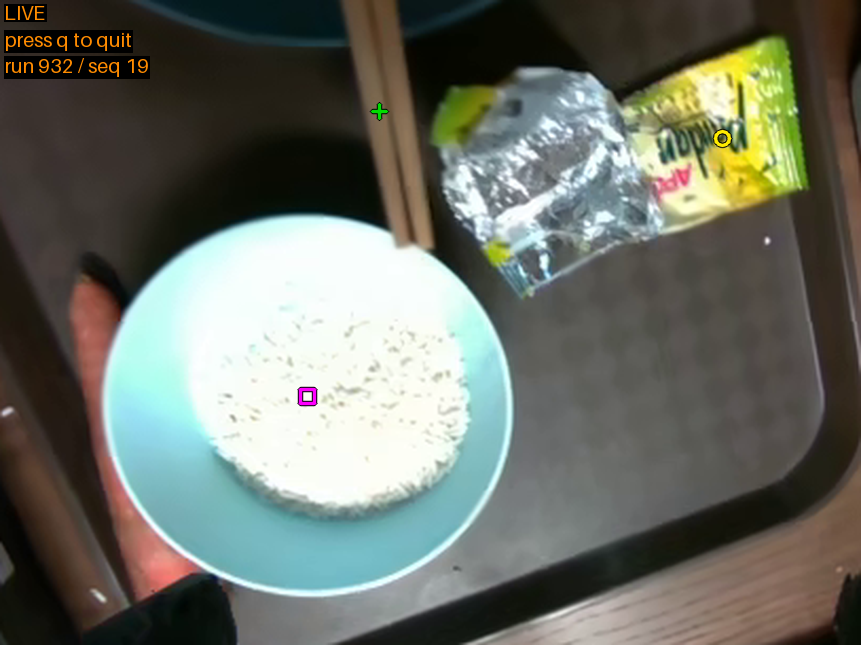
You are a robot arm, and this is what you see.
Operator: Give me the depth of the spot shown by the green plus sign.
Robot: Approx. 0.180 m
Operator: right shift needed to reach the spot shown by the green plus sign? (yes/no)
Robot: No
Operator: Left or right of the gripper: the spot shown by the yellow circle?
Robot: Right
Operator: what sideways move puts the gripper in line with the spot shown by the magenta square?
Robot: 0.077 m left
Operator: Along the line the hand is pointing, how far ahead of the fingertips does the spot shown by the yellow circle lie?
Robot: Approx. 0.196 m
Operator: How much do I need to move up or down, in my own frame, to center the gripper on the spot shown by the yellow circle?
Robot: 0.036 m up
